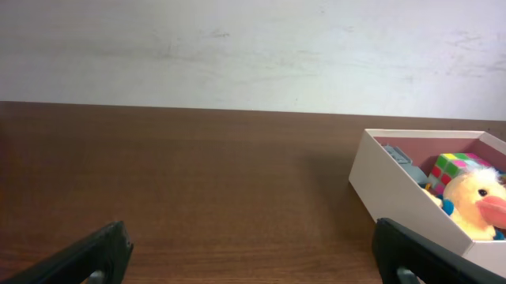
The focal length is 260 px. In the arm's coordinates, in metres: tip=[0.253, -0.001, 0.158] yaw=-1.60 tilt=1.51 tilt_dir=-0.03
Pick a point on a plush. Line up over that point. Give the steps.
Plush: pixel (471, 201)
Where the gripper would land: below the picture
Gap right in the picture ≈ 0.221 m
Gap up in the picture ≈ 0.126 m
Picture right, in the arm's axes = (cos(yaw), sin(yaw)) = (cos(-1.60), sin(-1.60)) = (-0.029, -1.000)
Picture up, in the arm's axes = (-sin(yaw), cos(yaw)) = (1.000, -0.029)
Move = gap right × picture right + gap up × picture up = 0.221 × (-0.029, -1.000) + 0.126 × (1.000, -0.029) = (0.120, -0.225) m
Goal = tip + move = (0.253, -0.001) + (0.120, -0.225) = (0.373, -0.226) m
Distance to move = √(0.120² + (-0.225)²) = 0.255 m
Lined up to begin with (within 0.02 m)? 0.255 ≥ 0.02, so no
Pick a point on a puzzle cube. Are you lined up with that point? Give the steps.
Puzzle cube: pixel (452, 162)
Where the gripper would land: below the picture
Gap right in the picture ≈ 0.295 m
Gap up in the picture ≈ 0.242 m
Picture right, in the arm's axes = (cos(yaw), sin(yaw)) = (cos(-1.60), sin(-1.60)) = (-0.029, -1.000)
Picture up, in the arm's axes = (-sin(yaw), cos(yaw)) = (1.000, -0.029)
Move = gap right × picture right + gap up × picture up = 0.295 × (-0.029, -1.000) + 0.242 × (1.000, -0.029) = (0.233, -0.302) m
Goal = tip + move = (0.253, -0.001) + (0.233, -0.302) = (0.486, -0.303) m
Distance to move = √(0.233² + (-0.302)²) = 0.381 m
Lined up (within 0.02 m)? 0.381 ≥ 0.02, so no
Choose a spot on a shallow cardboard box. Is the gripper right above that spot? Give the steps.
Shallow cardboard box: pixel (394, 198)
Where the gripper would land: below the picture
Gap right in the picture ≈ 0.177 m
Gap up in the picture ≈ 0.170 m
Picture right, in the arm's axes = (cos(yaw), sin(yaw)) = (cos(-1.60), sin(-1.60)) = (-0.029, -1.000)
Picture up, in the arm's axes = (-sin(yaw), cos(yaw)) = (1.000, -0.029)
Move = gap right × picture right + gap up × picture up = 0.177 × (-0.029, -1.000) + 0.170 × (1.000, -0.029) = (0.165, -0.182) m
Goal = tip + move = (0.253, -0.001) + (0.165, -0.182) = (0.418, -0.183) m
Distance to move = √(0.165² + (-0.182)²) = 0.246 m
Lined up (within 0.02 m)? 0.246 ≥ 0.02, so no
